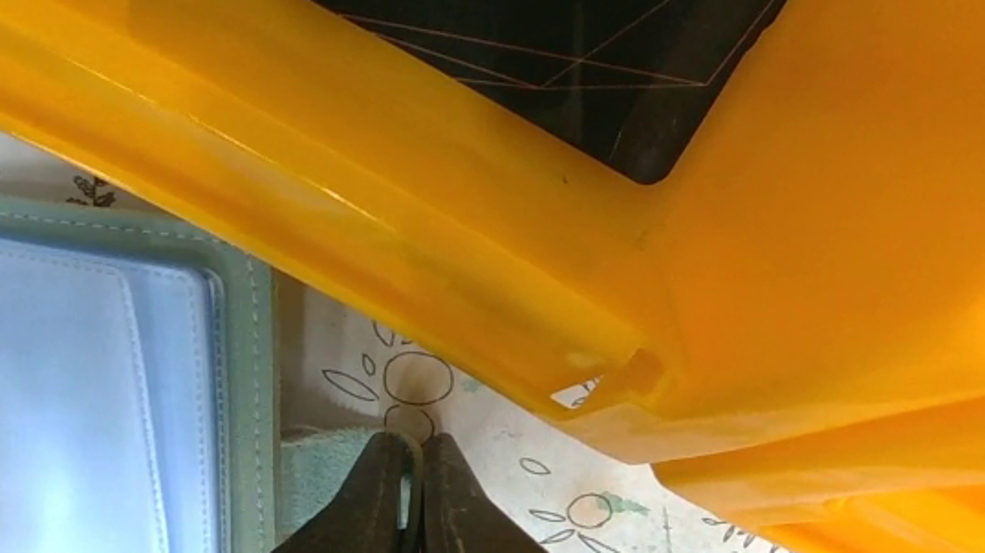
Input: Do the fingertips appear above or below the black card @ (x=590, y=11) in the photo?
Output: Below
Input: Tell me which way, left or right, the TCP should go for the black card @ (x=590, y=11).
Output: Right
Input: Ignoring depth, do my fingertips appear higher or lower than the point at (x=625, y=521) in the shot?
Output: Higher
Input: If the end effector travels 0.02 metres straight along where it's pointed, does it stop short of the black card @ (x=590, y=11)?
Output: Yes
